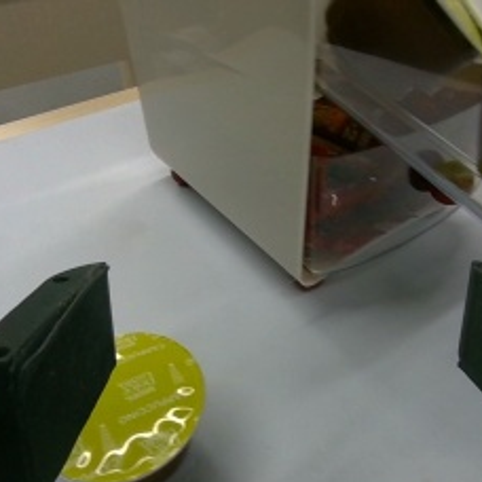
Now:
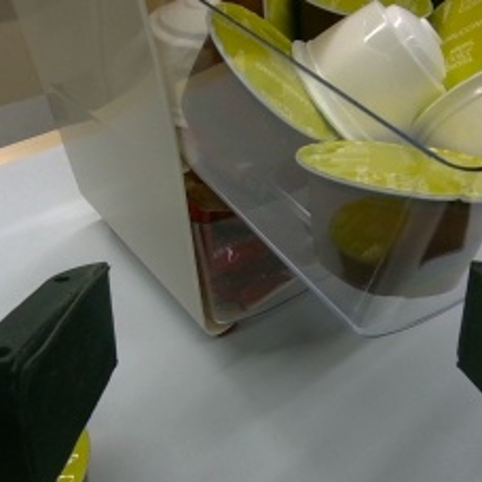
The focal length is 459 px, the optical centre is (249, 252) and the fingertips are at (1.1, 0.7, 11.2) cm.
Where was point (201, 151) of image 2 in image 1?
[341, 74]
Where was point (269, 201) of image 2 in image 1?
[408, 133]
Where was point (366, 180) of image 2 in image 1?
out of view
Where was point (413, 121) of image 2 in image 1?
out of view
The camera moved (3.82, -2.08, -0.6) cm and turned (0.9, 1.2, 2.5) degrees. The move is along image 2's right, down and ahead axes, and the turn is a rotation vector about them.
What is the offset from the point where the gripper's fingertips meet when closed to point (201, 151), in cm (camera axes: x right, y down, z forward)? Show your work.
Match in image 1: (341, 74)
Lens distortion: small
Corrected for the turn = (341, 74) rotated by (-0.9, -1.2, -2.5) degrees = (323, 79)
Disparity in x = 323 - 201 = 122 px
Pixels from centre = 323 - 249 = 74 px
Depth = (focal length * move right - pixels from centre * move ahead) / disparity = (459 * 3.82 - 74 * (-0.6)) / 122 = (1753.38 - (-44.4)) / 122 = 1797.78 / 122 = 14.7 cm
Right of the camera = (x - centre x) * depth / focal length = (201 - 249) * 14.7 / 459 = -1.5 cm
Down from the camera = (y - centre y) * depth / focal length = (151 - 252) * 14.7 / 459 = -3.2 cm
From the fingertips = (right, down, depth) - fingertips = (-1.5, -3.2, 14.7) - (1.1, 0.7, 11.2) = (-2.6, -3.9, 3.5) cm
Between the fingers? no
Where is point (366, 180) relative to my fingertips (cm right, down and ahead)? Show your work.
Match in image 1: out of view, so can't triangulate
Depth: about 9.6 cm
Right of the camera = (x - centre x) * depth / focal length = (366 - 249) * 9.6 / 459 = 2.4 cm
Down from the camera = (y - centre y) * depth / focal length = (180 - 252) * 9.6 / 459 = -1.5 cm
From the fingertips = (right, down, depth) - fingertips = (2.4, -1.5, 9.6) - (1.1, 0.7, 11.2) = (1.3, -2.2, -1.6) cm
Between the fingers? no
